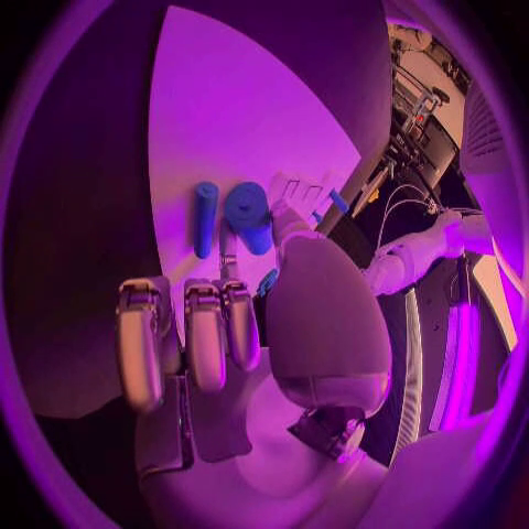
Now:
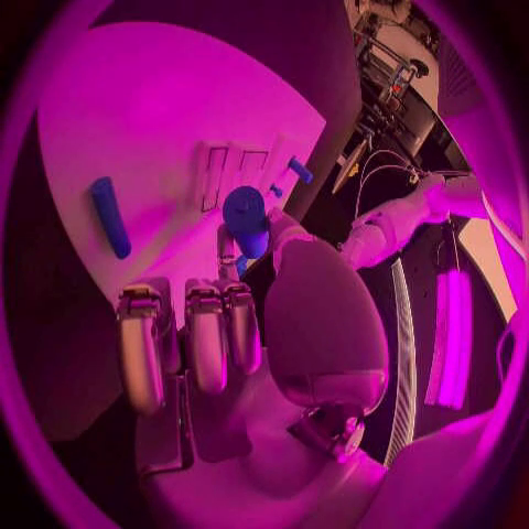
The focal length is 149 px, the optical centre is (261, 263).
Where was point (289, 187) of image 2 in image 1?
[323, 212]
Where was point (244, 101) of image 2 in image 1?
[313, 143]
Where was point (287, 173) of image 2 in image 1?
[326, 201]
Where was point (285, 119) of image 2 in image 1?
[334, 157]
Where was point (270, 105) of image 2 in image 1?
[328, 146]
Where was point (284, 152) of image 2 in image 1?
[328, 186]
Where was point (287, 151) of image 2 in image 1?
[330, 185]
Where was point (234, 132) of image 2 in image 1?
[301, 167]
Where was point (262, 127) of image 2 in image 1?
[319, 164]
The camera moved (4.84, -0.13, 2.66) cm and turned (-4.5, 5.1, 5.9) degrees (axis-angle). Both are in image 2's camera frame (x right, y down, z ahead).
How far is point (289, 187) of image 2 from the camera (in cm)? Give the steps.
Same point in image 1: (323, 212)
Lens distortion: too large to triangulate
Depth ≈ 32.4 cm
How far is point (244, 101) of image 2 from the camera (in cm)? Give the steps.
Same point in image 1: (313, 143)
Lens distortion: too large to triangulate
Depth ≈ 10.4 cm
